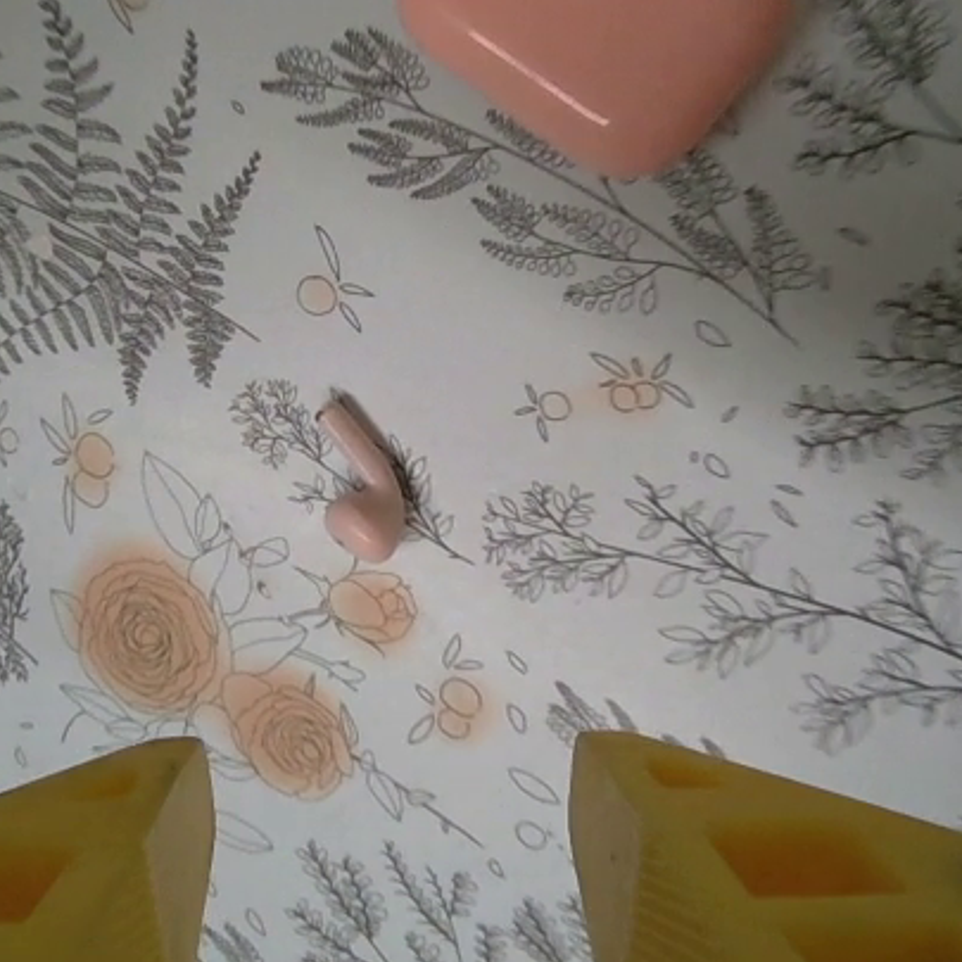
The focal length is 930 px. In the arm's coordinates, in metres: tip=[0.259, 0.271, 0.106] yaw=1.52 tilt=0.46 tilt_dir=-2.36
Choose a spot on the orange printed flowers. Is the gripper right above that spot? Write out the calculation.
Orange printed flowers: at (148, 625)
Spot straight below the gripper: (549, 542)
Error right in the image ~ -0.093 m
Error up in the image ~ -0.028 m
Image right, in the arm's axes = (cos(yaw), sin(yaw)) = (cos(1.52), sin(1.52)) = (0.051, 0.999)
Image up, in the arm's axes = (-sin(yaw), cos(yaw)) = (-0.999, 0.051)
Move = error right * image right + error up * image up = -0.093 * (0.051, 0.999) + (-0.028) * (-0.999, 0.051) = (0.023, -0.094) m
New position = tip + move = (0.259, 0.271) + (0.023, -0.094) = (0.282, 0.177) m
Distance to move = sqrt(0.023**2 + (-0.094)**2) = 0.097 m
Lined up (within 0.02 m)? 0.097 >= 0.02, so no
